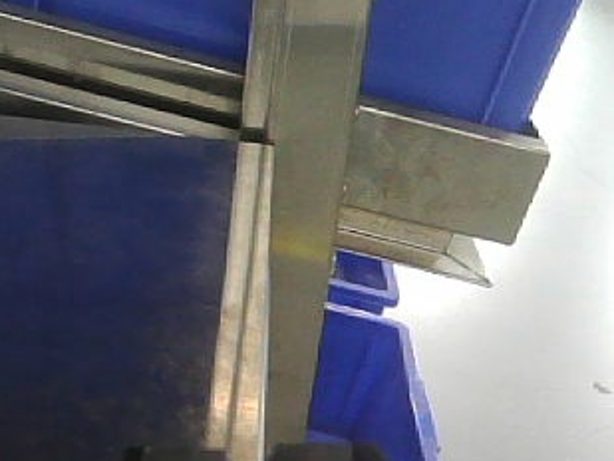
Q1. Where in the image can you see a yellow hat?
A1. not visible

Q2. From this vantage point, how far off is the spot at pixel 197,134? Measure in m.
A2. about 0.567m

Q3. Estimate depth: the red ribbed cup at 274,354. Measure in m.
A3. not in the image

Q4. What is the distance between the camera and the spot at pixel 414,152? Measure in m.
A4. about 0.622m

Q5. Give a pixel on a blue crate, and its distance along the optical axis in m.
A5. 378,382, 1.314m

